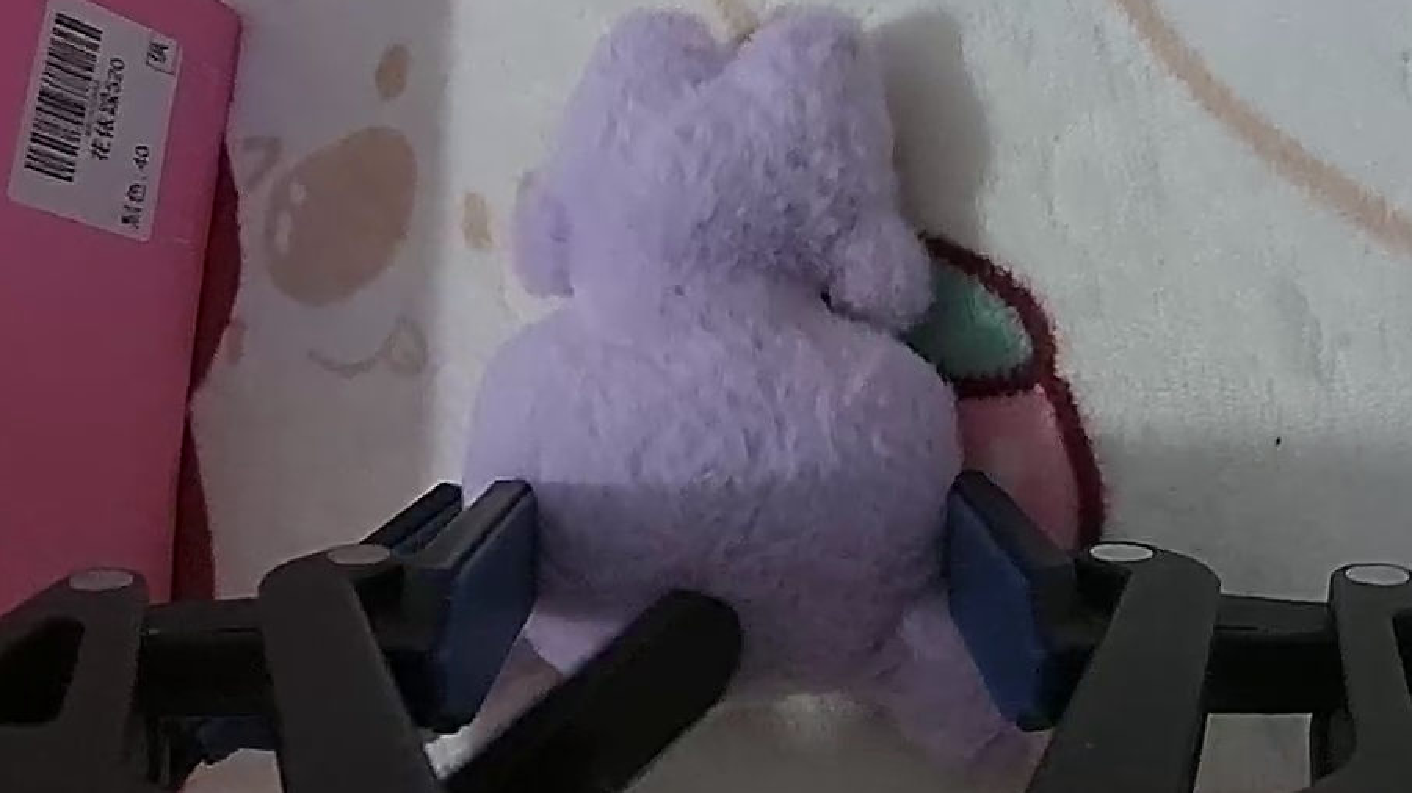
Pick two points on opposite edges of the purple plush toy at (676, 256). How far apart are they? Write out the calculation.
Physical size: about 8.8 cm
Endpoints: (632, 14), (753, 678)
Apparent size = sqrt((753 - 632)^2 + (678 - 14)^2) = 675 px
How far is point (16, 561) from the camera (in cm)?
19.8
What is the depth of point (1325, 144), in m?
0.139
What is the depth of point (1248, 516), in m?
0.133
